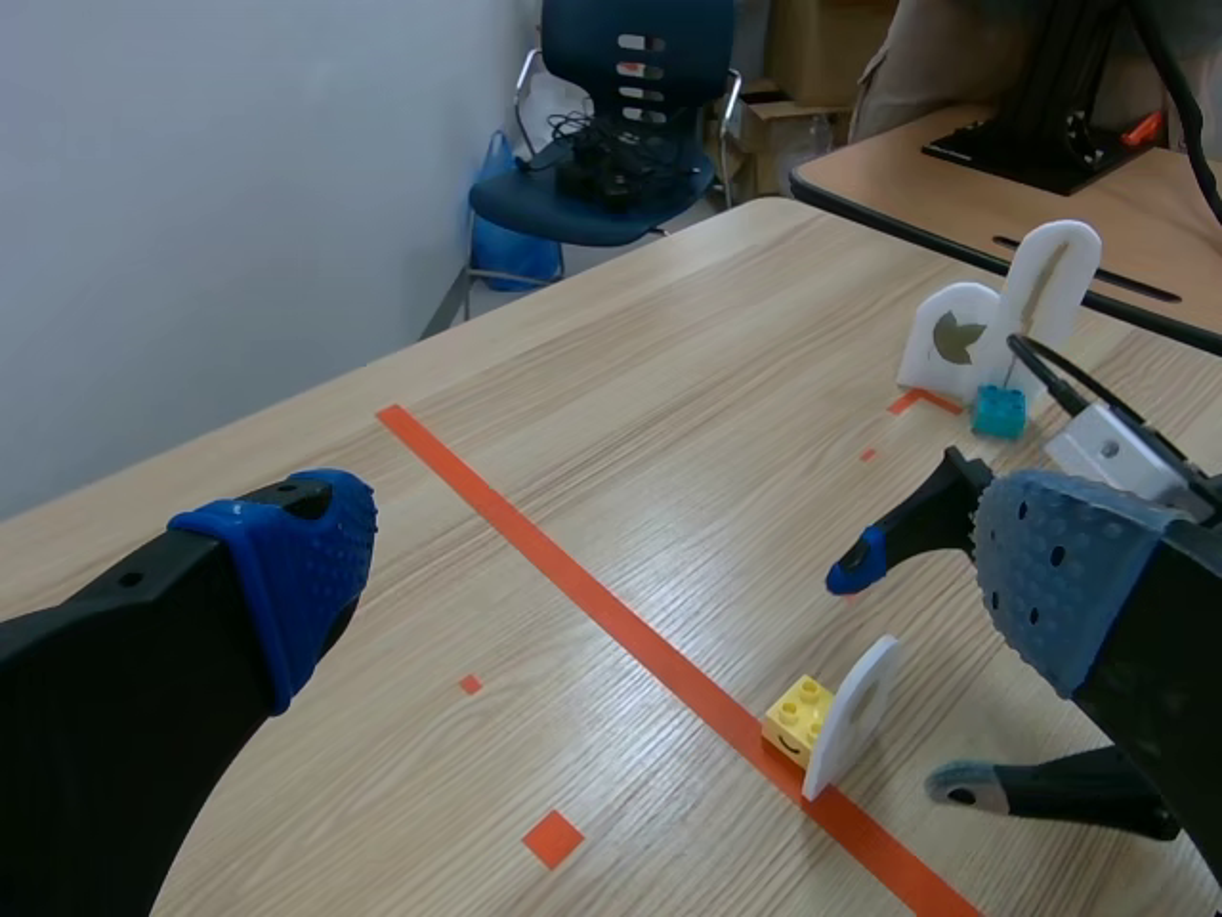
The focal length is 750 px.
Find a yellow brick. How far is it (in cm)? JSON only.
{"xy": [795, 721], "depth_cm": 34.6}
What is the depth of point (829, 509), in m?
0.479
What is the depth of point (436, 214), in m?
1.816
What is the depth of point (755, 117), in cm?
224.4
